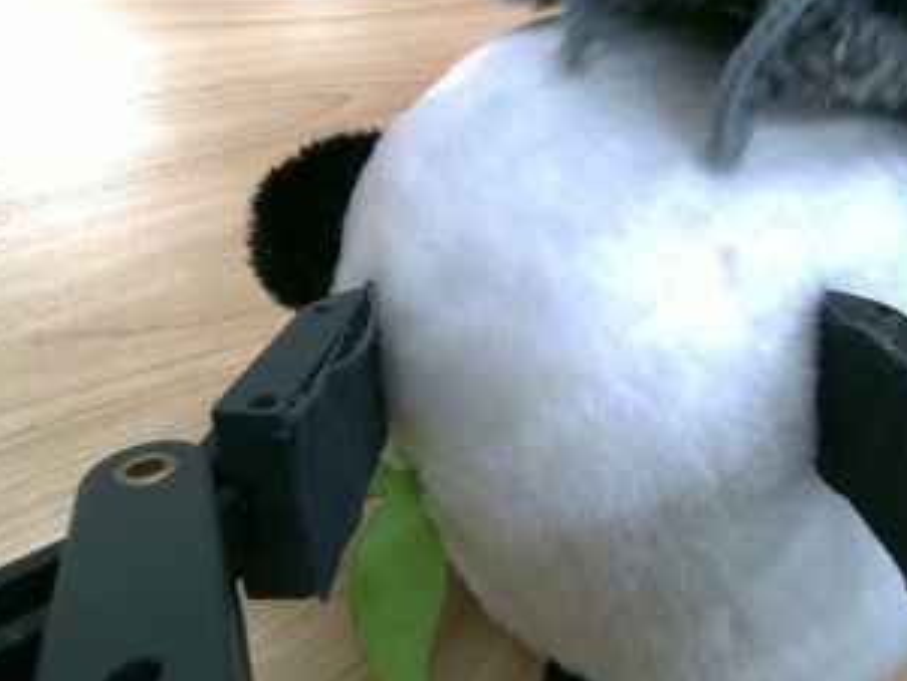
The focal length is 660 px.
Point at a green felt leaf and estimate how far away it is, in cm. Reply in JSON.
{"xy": [399, 568], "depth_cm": 14.0}
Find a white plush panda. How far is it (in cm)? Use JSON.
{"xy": [601, 272], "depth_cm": 10.8}
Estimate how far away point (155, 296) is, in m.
0.16
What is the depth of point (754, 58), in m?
0.10
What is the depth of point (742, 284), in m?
0.11
